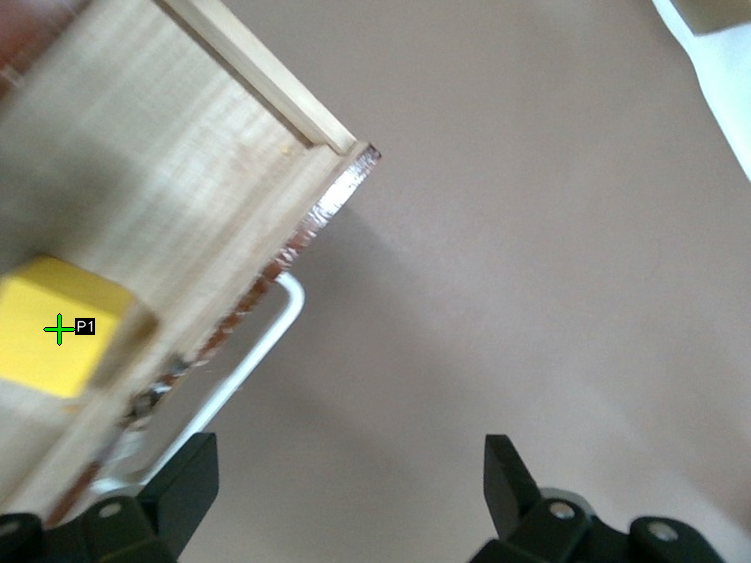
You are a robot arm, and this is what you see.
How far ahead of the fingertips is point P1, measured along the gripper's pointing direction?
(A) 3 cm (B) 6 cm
B
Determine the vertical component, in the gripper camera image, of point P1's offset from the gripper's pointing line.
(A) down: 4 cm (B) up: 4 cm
B
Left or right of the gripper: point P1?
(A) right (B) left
B
